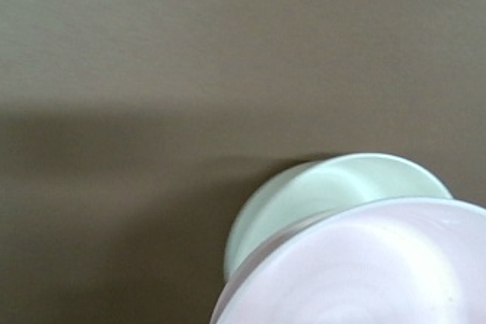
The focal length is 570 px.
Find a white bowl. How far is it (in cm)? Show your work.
Pixel: (339, 183)
Edges: (230, 233), (417, 165)
Size in the image = √((417 - 230)² + (233 - 165)²) = 199 px
Real size ≈ 10.4 cm
Depth = focal length × real size / size in the image = 570 × 10.4 / 199 = 29.8 cm
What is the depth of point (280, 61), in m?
0.266
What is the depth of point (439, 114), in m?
0.299
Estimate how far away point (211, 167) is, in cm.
26.7
